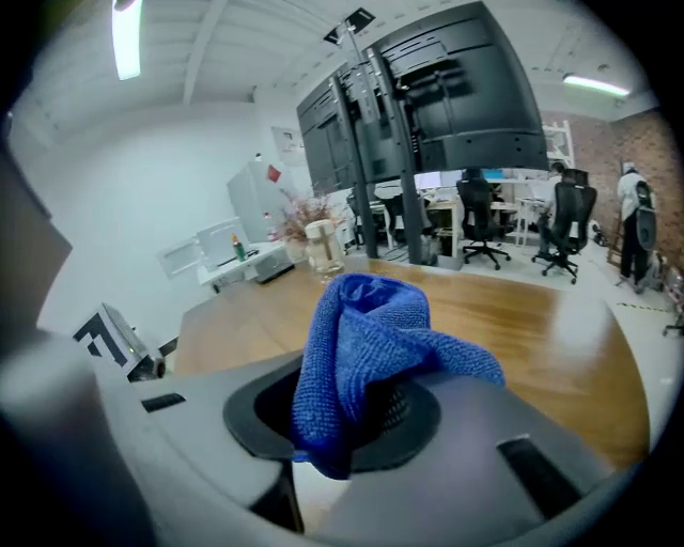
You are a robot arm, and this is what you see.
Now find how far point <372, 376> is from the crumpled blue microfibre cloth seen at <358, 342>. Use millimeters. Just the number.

19

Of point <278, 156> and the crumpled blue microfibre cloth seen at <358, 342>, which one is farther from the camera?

point <278, 156>

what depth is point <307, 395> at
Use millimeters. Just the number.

66

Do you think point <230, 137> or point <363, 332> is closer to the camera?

point <363, 332>

